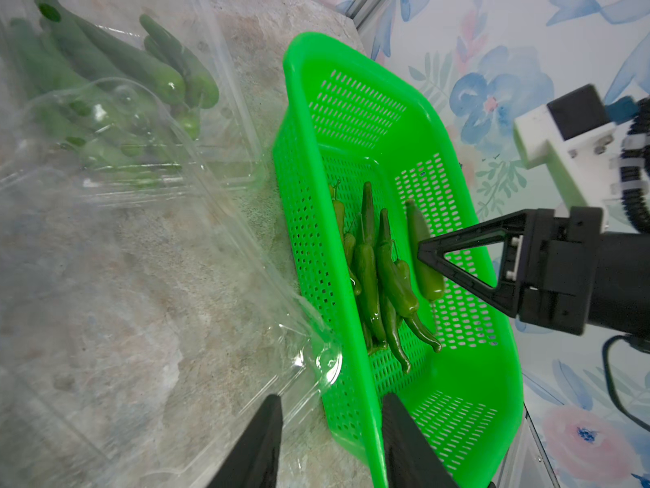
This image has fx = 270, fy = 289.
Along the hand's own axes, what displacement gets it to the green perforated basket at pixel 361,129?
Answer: right 0.037m; up 0.057m; forward 0.316m
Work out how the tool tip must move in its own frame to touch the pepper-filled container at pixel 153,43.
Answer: left 0.151m; up 0.129m; forward 0.216m
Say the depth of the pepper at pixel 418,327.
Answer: 0.301m
